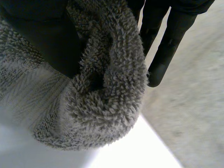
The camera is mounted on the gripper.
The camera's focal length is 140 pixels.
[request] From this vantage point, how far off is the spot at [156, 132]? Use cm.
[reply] 60.2 cm
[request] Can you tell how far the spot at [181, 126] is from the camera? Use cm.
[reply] 56.4 cm
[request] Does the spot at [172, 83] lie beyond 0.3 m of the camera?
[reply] yes
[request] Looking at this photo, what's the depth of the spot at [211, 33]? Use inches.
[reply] 22.9 in
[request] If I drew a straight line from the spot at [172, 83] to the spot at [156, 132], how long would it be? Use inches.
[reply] 9.0 in
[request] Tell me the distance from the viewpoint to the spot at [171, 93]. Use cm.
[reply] 60.7 cm
